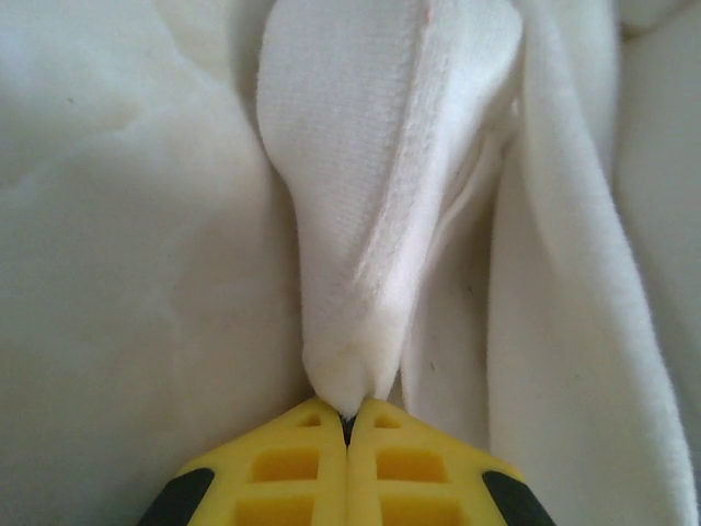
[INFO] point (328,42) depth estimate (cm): 6.5
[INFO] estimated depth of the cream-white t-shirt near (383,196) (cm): 6.6
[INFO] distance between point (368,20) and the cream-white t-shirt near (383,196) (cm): 2.6
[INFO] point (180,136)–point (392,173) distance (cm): 3.2
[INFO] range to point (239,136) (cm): 7.1
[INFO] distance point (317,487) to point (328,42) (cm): 6.5
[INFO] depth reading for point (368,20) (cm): 6.3
